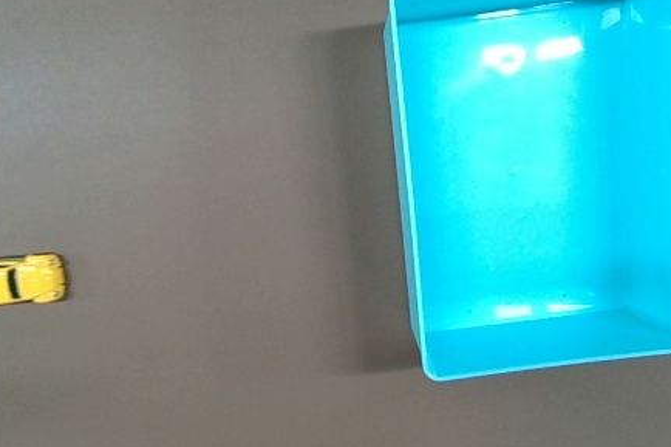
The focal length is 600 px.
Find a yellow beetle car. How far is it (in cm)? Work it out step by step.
Location: (10, 279)
Edge pixels: (4, 257), (8, 304)
Apparent size = √((8 - 4)² + (304 - 257)²) = 47 px
True size ≈ 4.5 cm
Depth = focal length × true size / apparent size = 600 × 4.5 / 47 = 57.4 cm
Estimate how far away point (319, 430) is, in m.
0.620
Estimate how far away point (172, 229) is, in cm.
58.7
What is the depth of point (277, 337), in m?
0.604
